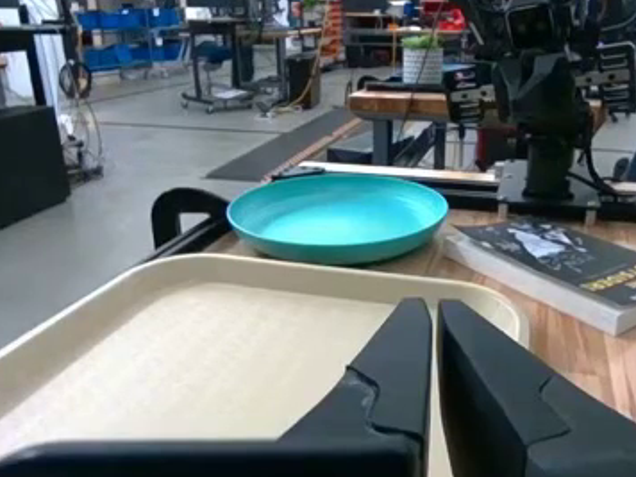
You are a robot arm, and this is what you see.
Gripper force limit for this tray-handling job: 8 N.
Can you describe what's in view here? A dark gripper is over a cream-colored tray, with a turquoise plate and a thick book on a wooden surface nearby. Another black robotic device stands behind the book. The background is a workshop with a grey floor, workbenches and blue storage bins.
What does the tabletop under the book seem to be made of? Wood, or a wood-look material
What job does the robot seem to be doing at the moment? The gripper seems to be working at the cream tray, possibly gripping or moving it by its rim.
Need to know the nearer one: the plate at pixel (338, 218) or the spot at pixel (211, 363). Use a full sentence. Out of the plate at pixel (338, 218) and the spot at pixel (211, 363), closest to the camera is the spot at pixel (211, 363).
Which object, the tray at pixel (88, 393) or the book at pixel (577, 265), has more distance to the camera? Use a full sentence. Ranking the tray at pixel (88, 393) and the book at pixel (577, 265) by depth, the farther comes out as the book.
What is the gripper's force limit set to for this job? The gripper force limit is 8 N.
